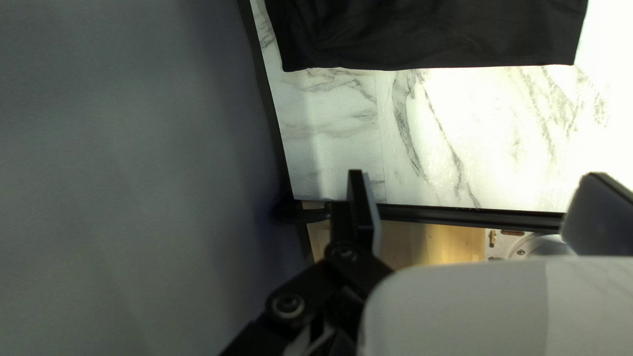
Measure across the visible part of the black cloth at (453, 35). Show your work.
True span ≈ 33.9 cm
Endpoints: (276, 35), (579, 35)
Span in pixels = 579 − 276 = 303 px
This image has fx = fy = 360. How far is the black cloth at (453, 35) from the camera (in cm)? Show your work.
Depth = focal length × true span / span in pixels = 360 × 33.9 / 303 = 40.3 cm
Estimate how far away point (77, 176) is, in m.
0.310
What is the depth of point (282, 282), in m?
0.626
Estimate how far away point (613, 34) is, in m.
0.348
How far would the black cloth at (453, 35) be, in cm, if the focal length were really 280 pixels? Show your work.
Depth = focal length × true span / span in pixels = 280 × 33.9 / 303 = 31.3 cm
